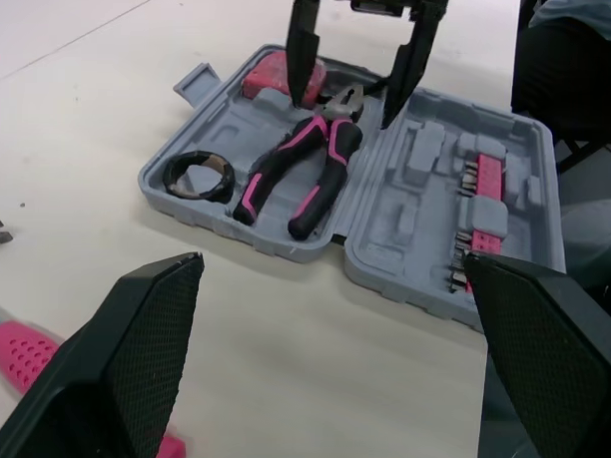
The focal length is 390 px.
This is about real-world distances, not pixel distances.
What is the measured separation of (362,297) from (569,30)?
3.712 ft

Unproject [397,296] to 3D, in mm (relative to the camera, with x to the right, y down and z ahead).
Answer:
(49, 36, 211)

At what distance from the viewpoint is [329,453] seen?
167 mm

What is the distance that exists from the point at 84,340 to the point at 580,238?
403 mm

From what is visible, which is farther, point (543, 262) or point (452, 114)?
point (452, 114)

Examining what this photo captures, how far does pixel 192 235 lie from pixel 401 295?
0.124 metres

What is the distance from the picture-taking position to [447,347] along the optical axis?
20.4 cm

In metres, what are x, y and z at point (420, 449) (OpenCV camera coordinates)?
(0.050, 0.097, 0.172)

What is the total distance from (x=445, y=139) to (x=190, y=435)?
26.1 centimetres

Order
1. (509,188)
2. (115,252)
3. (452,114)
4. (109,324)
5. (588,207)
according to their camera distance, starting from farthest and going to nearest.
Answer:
(588,207) → (452,114) → (509,188) → (115,252) → (109,324)

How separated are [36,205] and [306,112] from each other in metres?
0.194

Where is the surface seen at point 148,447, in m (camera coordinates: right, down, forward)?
(-0.028, 0.039, 0.069)

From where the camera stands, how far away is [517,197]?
264 millimetres

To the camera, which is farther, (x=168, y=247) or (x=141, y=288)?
(x=168, y=247)

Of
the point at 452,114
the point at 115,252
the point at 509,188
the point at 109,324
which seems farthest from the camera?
the point at 452,114

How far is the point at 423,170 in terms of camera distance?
268mm

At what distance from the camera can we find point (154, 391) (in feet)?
0.236

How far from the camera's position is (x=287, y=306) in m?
0.210

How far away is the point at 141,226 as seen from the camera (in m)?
0.235

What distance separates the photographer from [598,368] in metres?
0.057

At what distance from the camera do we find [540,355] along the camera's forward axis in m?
0.070

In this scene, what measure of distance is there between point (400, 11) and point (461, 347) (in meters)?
0.213

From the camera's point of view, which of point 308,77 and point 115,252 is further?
point 308,77
